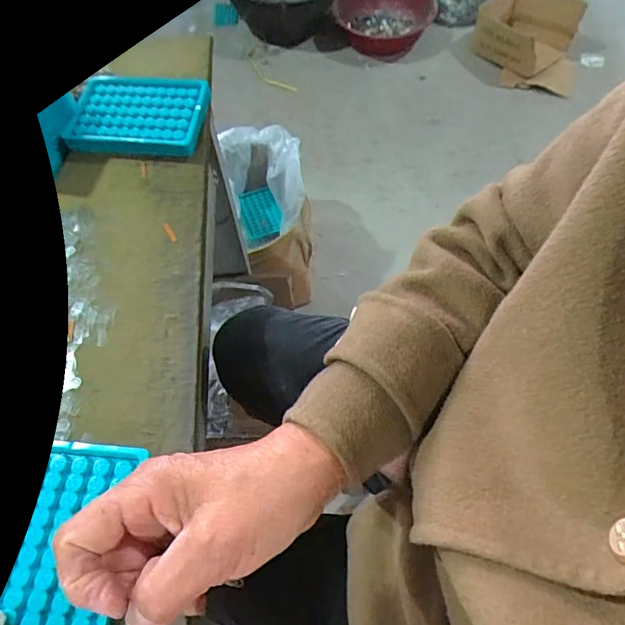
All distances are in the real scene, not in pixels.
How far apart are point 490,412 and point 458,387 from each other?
0.025 metres

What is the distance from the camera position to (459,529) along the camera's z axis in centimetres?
20.3

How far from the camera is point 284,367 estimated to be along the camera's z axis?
43.8cm

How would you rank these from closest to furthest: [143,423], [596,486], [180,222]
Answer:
1. [596,486]
2. [143,423]
3. [180,222]

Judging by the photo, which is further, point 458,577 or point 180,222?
point 180,222

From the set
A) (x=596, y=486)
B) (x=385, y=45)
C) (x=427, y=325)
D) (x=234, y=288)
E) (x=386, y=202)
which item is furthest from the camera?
(x=385, y=45)

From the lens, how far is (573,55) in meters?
1.603

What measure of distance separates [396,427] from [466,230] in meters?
0.135

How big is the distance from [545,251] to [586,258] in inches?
0.71

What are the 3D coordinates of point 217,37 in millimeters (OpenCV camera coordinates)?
(-318, -918, 1539)

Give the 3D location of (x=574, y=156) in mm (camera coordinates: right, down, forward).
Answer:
(131, -78, 231)

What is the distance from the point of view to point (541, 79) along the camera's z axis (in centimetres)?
150.8

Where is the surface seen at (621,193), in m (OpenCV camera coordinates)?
(0.111, -0.043, 0.165)

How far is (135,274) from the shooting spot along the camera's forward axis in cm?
39.7

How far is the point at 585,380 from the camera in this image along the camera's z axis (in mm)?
178

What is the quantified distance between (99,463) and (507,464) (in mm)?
261

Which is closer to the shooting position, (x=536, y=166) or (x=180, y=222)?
(x=536, y=166)

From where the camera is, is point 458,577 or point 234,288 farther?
point 234,288

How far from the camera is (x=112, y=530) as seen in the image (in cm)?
20.1

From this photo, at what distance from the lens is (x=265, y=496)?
0.675ft

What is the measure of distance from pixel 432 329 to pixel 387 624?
260 mm

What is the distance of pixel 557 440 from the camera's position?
0.187 m

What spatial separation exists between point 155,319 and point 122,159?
7.42 inches
